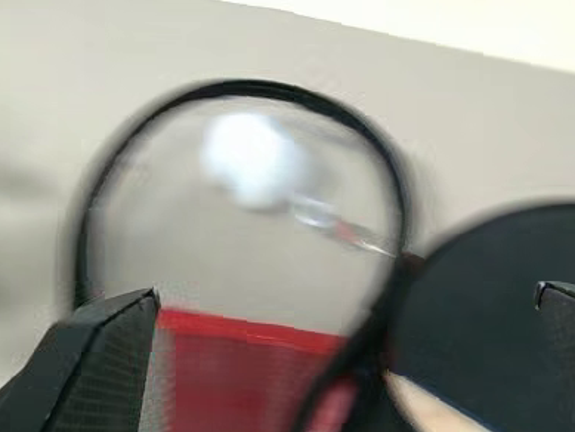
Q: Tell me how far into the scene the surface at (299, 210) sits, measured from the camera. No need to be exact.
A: 34 cm.
